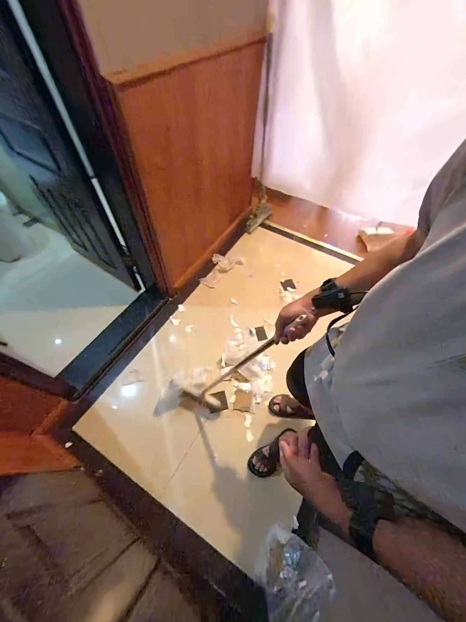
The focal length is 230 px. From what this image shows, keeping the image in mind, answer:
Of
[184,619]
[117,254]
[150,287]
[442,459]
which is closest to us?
[442,459]

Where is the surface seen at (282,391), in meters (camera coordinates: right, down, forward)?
(0.273, 0.448, 1.280)

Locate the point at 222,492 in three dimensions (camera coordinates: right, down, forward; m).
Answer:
(-0.049, 0.828, 1.053)

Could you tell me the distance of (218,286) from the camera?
5.505ft

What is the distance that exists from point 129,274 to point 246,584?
1570mm

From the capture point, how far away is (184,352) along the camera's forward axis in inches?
58.21

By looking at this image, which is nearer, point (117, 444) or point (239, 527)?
point (239, 527)

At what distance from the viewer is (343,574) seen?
78.6 centimetres

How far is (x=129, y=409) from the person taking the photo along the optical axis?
1.26m

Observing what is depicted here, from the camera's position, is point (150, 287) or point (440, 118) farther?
point (150, 287)

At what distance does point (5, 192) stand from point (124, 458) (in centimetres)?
208.9

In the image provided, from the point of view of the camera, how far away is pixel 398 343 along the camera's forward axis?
23.4cm

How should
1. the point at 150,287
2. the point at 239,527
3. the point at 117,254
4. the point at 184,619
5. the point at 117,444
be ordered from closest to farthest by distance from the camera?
1. the point at 184,619
2. the point at 239,527
3. the point at 117,444
4. the point at 117,254
5. the point at 150,287

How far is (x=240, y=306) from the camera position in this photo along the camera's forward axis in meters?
1.63

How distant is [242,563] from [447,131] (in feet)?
6.86

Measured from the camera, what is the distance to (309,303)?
1.803ft

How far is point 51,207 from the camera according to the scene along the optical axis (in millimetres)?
1314

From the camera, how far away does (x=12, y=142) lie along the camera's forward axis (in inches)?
39.70

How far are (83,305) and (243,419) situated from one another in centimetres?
155.2

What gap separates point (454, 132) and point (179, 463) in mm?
2077

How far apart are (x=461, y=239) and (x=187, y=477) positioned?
4.186 ft

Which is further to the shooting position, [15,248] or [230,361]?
[15,248]

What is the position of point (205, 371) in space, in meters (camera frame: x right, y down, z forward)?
(-0.159, 0.353, 1.346)
